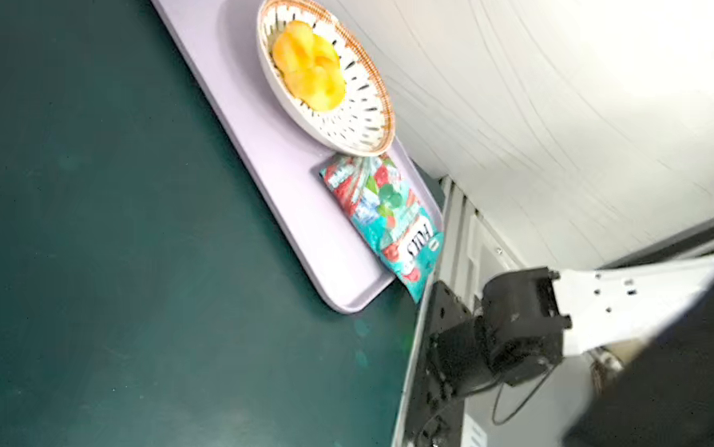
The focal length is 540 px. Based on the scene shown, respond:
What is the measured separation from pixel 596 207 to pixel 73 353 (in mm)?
689

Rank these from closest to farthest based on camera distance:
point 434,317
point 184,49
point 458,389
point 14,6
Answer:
1. point 14,6
2. point 184,49
3. point 458,389
4. point 434,317

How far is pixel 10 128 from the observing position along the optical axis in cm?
35.8

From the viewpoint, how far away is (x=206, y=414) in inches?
14.68

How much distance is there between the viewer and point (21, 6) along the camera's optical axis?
39.9 cm

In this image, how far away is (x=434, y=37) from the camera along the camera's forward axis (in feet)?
2.27

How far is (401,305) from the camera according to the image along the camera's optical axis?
1.910ft

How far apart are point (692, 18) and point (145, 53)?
598 mm

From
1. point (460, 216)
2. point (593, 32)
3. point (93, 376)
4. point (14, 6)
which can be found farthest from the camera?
point (460, 216)

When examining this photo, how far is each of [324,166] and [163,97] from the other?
177 millimetres

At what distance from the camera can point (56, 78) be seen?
39.6 centimetres

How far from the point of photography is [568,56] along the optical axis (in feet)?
2.17

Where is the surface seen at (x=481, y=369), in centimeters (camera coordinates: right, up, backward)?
(12.6, -13.4, -53.5)

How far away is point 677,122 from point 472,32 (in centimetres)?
29.2

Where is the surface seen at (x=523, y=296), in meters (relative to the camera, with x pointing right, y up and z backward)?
(0.160, -0.063, -0.505)

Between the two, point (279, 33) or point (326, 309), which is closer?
point (326, 309)

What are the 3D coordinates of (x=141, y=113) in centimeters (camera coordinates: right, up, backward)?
(-17.0, 8.4, -43.8)

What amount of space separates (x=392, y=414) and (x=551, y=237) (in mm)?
445

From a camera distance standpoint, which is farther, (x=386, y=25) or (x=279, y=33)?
(x=386, y=25)

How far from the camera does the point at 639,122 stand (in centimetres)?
68.6

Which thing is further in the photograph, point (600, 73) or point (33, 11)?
point (600, 73)

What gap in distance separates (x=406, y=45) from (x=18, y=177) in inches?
19.52

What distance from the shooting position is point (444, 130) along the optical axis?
0.77 meters
